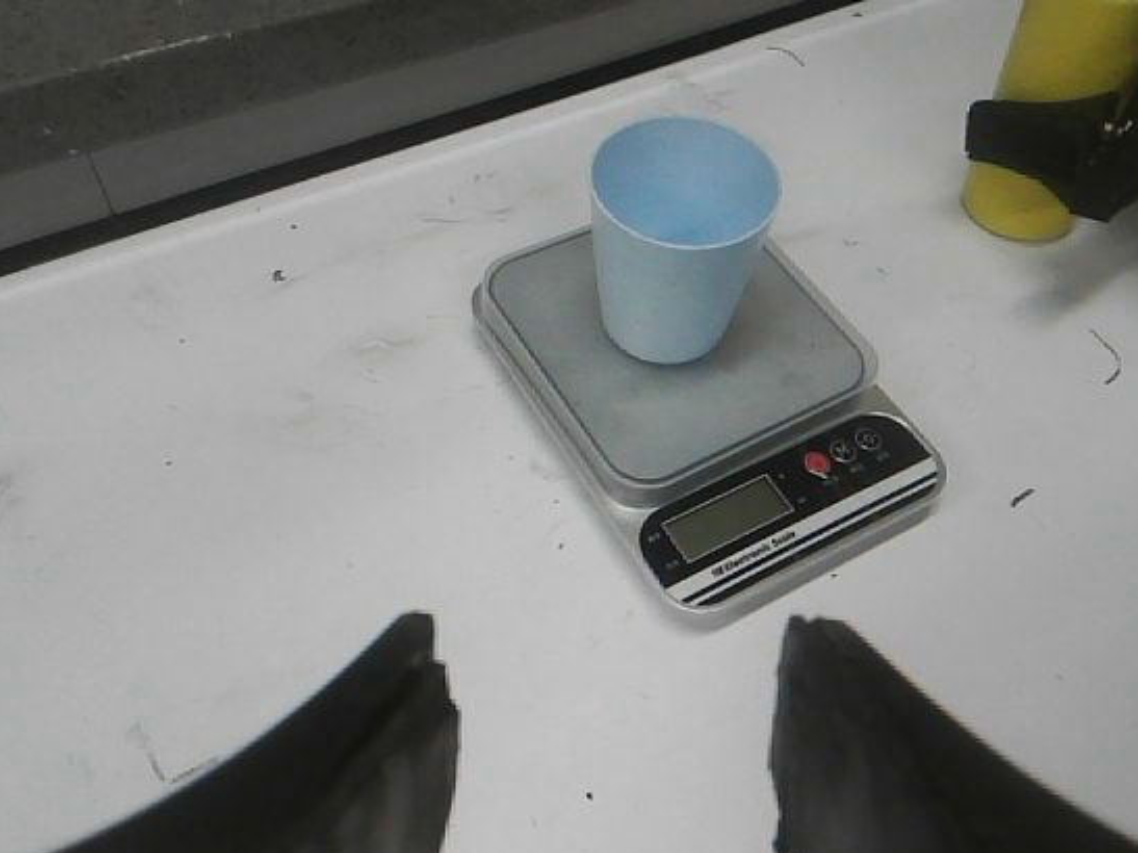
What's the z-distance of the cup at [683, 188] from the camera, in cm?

43 centimeters.

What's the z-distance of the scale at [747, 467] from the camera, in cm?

44 centimeters.

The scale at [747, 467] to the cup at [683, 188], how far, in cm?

12 centimeters.

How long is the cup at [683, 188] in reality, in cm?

10 centimeters.

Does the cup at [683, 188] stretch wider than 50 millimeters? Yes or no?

Yes.

